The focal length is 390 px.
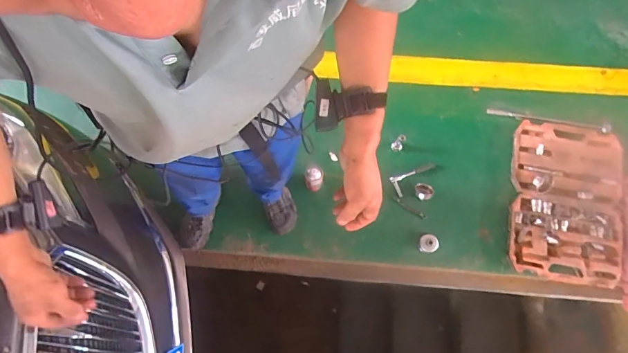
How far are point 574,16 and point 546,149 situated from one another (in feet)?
2.023

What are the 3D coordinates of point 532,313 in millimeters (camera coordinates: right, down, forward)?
(998, 626, 1800)

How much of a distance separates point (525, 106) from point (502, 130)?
15.9cm

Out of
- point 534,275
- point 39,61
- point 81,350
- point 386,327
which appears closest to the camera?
point 39,61

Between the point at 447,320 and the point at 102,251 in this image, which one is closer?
the point at 102,251

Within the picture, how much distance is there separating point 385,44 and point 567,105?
57.02 inches

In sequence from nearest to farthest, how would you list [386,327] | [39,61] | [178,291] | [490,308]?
[39,61] < [178,291] < [490,308] < [386,327]

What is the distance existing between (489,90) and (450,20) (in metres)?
0.329

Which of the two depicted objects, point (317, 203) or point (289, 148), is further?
point (317, 203)

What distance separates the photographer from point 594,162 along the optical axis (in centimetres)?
149.7

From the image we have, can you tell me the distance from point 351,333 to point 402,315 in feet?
1.096

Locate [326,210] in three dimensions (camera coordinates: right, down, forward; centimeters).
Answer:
(4.6, 12.9, 149.1)

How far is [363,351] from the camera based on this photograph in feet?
7.543

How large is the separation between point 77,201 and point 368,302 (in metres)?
1.917

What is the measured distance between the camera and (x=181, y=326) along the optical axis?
1170 mm

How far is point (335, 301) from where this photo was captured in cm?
252.8

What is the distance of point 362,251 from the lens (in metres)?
1.458

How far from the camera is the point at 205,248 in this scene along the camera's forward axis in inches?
57.87

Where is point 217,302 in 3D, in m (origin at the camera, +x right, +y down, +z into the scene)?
(-0.604, 0.786, 2.473)

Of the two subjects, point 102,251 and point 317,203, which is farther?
point 317,203

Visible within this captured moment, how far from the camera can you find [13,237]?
505 millimetres

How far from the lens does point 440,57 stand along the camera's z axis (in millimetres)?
1607

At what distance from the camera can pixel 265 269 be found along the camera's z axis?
1.494 metres
